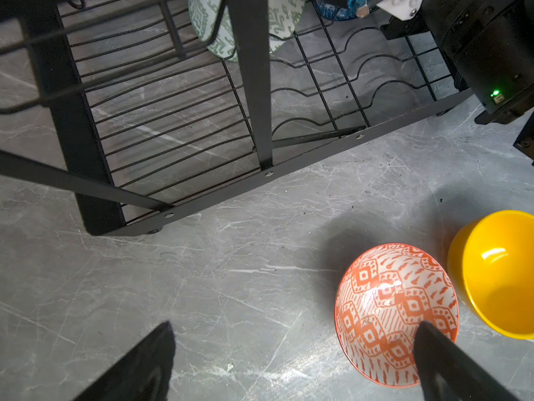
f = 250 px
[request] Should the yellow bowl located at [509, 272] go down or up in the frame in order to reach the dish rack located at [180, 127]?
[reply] up
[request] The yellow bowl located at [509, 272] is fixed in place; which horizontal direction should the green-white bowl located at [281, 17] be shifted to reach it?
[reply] right
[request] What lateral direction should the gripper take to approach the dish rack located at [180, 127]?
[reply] left
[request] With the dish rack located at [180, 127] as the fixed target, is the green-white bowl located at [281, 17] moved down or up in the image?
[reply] down
